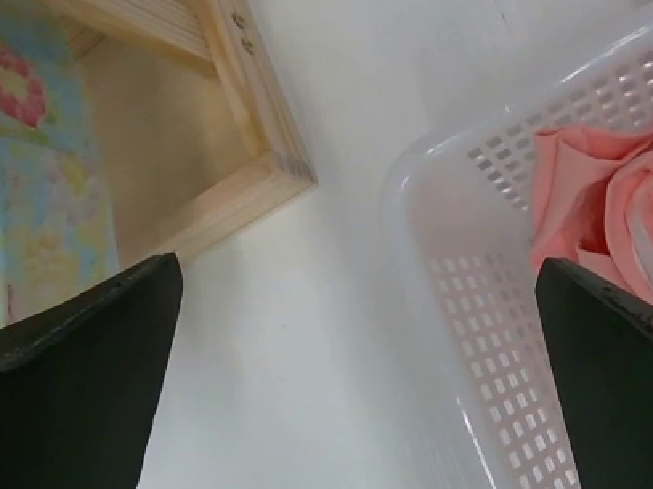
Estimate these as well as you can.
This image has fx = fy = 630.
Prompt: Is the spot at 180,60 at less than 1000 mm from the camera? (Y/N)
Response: Y

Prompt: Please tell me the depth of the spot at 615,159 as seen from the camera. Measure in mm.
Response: Estimated at 289 mm.

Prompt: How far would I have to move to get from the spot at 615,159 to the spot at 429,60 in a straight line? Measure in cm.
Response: I get 17.2 cm.

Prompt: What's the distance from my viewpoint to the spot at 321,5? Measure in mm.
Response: It's 469 mm away.

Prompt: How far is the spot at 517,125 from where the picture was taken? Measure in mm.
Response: 298 mm or so.

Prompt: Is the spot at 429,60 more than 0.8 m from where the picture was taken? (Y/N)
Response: N

